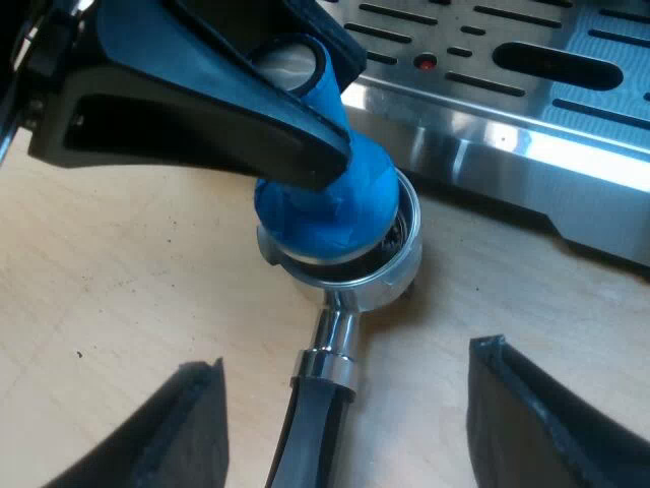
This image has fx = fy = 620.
Operator: Would you say the surface at 426,161 or the surface at 358,252 is farther from the camera?
Robot: The surface at 426,161
Operator: So which is further, the surface at 309,357 or the surface at 286,108?
Robot: The surface at 309,357
Operator: Can you tell how far the surface at 33,295 is from the camera?
Robot: Around 320 mm
Operator: How far is the surface at 633,61 from me, looking through this camera?
Robot: Around 268 mm
Operator: Can you tell if the surface at 468,245 is more than 600 mm away from the camera? Write 1 for yes and 0 for no.
Robot: 0
Operator: How far would I have to move to get from the surface at 468,245 to the surface at 633,61 in a straight line?
Robot: Around 105 mm
